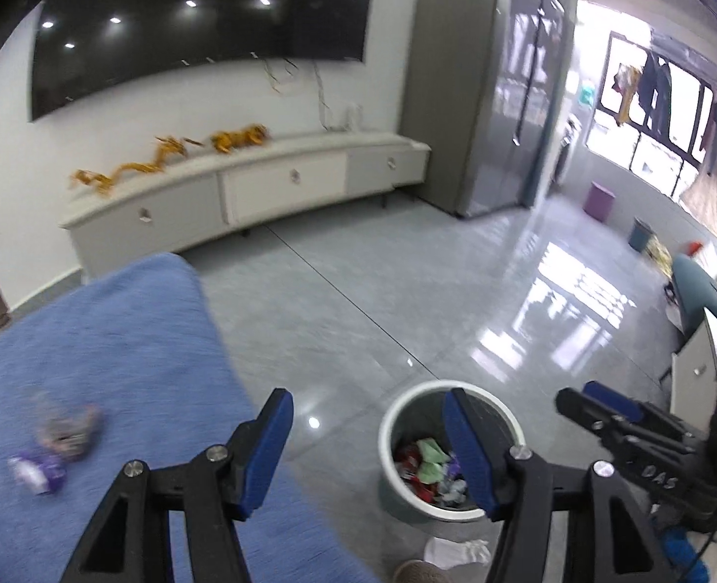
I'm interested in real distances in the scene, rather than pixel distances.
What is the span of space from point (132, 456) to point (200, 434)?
2.71 inches

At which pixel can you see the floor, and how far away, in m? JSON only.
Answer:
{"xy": [373, 287], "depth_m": 1.125}

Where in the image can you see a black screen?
[201,35]

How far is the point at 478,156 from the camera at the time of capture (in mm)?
1443

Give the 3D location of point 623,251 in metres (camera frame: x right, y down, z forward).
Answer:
(2.444, -0.438, 1.990)

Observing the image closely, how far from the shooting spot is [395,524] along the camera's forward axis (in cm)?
50.1

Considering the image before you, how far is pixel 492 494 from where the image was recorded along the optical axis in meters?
0.061

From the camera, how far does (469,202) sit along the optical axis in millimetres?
1625

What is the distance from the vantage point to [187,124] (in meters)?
0.996

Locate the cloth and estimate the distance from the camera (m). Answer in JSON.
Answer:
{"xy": [127, 376], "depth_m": 0.224}

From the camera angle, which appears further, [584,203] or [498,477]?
[584,203]

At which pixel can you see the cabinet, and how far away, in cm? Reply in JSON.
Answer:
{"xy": [284, 183], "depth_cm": 120.8}

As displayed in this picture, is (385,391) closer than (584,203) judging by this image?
Yes

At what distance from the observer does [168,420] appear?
0.658 ft

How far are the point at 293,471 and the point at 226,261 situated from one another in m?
0.883

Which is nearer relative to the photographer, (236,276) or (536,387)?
(536,387)

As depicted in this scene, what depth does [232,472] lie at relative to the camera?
6.9cm

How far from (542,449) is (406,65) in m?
2.032

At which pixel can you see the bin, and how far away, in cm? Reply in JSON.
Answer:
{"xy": [406, 496], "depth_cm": 33.6}

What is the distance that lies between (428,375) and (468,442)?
78.7 centimetres

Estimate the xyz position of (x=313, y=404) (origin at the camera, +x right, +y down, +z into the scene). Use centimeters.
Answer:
(-11.8, 28.6, 72.8)

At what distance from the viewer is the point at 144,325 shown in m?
0.275
